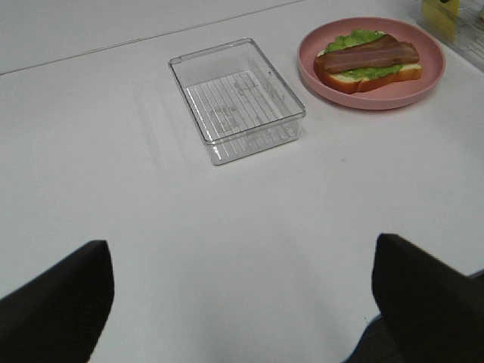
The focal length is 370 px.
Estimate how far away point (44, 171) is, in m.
0.483
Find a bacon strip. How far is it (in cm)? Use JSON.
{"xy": [383, 52], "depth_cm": 54.7}
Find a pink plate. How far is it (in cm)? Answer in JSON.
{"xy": [401, 94], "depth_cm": 53.1}
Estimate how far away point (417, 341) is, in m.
0.096
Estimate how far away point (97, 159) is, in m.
0.491
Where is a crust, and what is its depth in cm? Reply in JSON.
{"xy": [349, 86], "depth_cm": 52.8}
